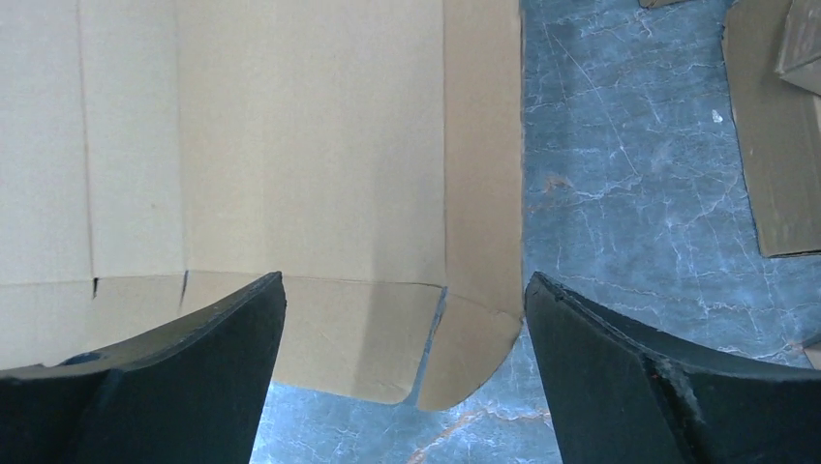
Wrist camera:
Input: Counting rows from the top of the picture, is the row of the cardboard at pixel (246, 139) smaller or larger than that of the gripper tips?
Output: smaller
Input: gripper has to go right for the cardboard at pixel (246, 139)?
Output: no
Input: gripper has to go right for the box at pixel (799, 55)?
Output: yes
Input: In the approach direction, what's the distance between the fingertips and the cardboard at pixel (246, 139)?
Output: 12.3 cm
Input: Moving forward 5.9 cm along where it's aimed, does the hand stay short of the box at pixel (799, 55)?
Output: yes
